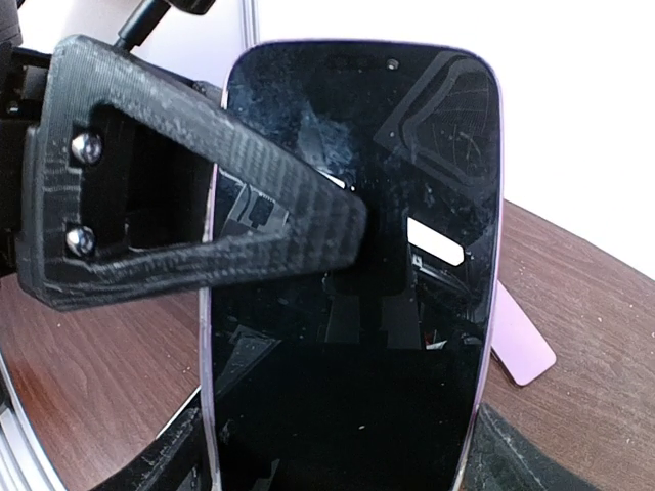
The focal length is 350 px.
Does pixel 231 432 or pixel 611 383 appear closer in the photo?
pixel 231 432

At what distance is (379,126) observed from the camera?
79 mm

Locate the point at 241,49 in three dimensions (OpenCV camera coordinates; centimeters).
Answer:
(-21.3, -45.1, 70.4)

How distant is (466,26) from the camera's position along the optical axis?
1.460ft

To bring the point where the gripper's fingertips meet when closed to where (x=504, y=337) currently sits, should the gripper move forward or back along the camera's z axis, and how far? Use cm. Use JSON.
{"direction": "forward", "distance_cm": 26.1}

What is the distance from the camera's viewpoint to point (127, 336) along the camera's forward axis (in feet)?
1.12

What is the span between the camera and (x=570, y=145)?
1.465 feet

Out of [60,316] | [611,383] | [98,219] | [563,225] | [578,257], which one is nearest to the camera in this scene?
[98,219]

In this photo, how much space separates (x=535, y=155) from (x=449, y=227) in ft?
1.75

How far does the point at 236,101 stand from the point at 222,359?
0.07m

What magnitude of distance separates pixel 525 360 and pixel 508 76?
415 mm

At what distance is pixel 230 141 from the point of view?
0.07 meters

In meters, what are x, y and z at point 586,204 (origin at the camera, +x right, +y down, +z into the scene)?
(0.428, -0.066, 0.474)

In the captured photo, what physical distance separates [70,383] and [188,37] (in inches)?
25.24

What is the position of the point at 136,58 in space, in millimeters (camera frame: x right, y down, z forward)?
(-46, -43, 64)

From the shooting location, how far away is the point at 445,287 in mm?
81

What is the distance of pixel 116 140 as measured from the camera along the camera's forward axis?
0.07 m

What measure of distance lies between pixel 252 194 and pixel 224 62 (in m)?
0.76

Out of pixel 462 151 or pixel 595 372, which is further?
pixel 595 372

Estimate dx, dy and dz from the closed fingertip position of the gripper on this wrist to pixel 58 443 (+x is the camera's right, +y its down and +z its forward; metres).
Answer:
(-0.287, 0.154, 0.148)

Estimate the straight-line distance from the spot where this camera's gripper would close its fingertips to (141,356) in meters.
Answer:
0.32

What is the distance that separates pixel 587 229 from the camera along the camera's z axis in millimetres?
493

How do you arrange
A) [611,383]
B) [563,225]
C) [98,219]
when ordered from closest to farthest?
1. [98,219]
2. [611,383]
3. [563,225]

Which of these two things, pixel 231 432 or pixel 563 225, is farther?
pixel 563 225

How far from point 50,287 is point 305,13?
70.8 centimetres

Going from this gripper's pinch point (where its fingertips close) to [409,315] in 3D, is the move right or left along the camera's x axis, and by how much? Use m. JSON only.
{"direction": "right", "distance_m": 0.017}

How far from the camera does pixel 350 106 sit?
0.259 feet
